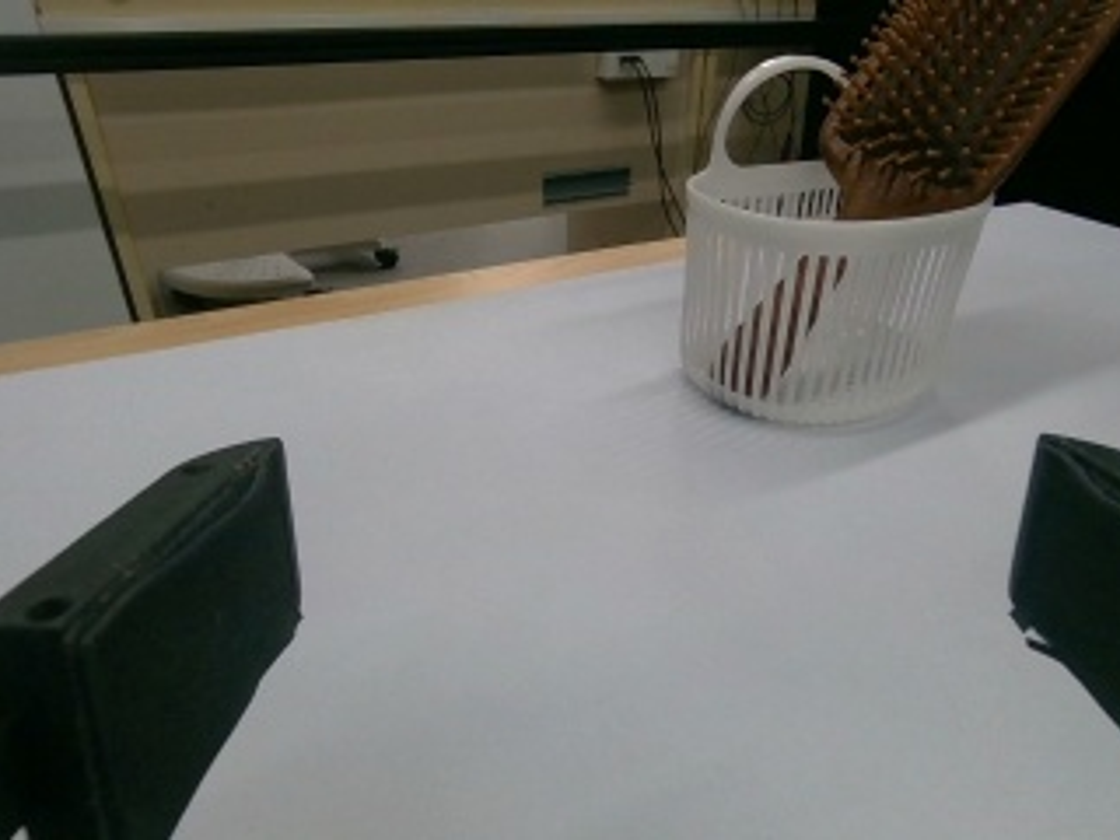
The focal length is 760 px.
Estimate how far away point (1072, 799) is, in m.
0.19
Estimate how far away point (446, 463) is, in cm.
30.8
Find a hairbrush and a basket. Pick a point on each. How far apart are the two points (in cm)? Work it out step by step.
Hairbrush: pixel (964, 78), depth ~ 30.9 cm
Basket: pixel (820, 295), depth ~ 29.8 cm
Offset in the image plane ~ 11.1 cm
Depth offset = 30.9 - 29.8 = 1.1 cm
Straight-line distance = sqrt(offset in the image plane**2 + depth offset**2) = sqrt(11.1**2 + 1.1**2) = 11.2 cm
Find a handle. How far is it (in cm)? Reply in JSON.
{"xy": [778, 64], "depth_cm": 33.6}
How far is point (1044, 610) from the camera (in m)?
0.09
